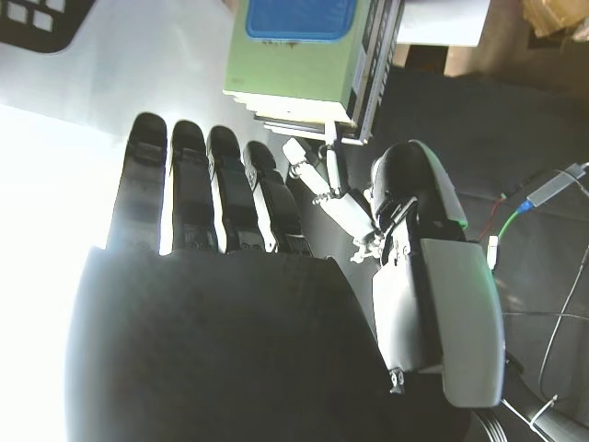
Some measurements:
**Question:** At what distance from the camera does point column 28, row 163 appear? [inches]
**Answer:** Around 12.7 inches.

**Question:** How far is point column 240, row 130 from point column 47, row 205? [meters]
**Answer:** Close to 0.390 meters.

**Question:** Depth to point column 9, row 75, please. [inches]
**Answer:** It's roughly 11.2 inches from the lens.

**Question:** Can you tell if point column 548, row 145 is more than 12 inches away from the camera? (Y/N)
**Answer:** Y.

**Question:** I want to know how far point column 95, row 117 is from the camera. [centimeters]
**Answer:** The depth is 37.5 centimeters.

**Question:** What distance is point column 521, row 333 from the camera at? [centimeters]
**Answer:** Looks like 71.5 centimeters.

